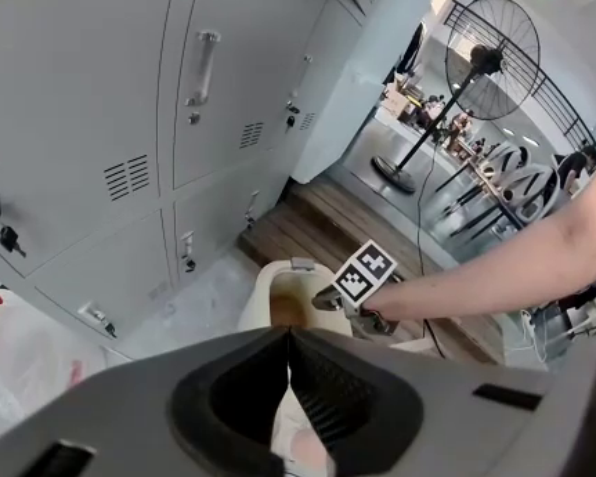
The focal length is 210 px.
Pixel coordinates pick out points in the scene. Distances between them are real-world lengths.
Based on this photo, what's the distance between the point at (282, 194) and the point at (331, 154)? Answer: 31.9 cm
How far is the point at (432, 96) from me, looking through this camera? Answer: 369.9 cm
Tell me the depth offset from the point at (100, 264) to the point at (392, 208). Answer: 91.0 cm
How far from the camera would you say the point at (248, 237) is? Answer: 88.3 cm
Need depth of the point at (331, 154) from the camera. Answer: 97.8 cm
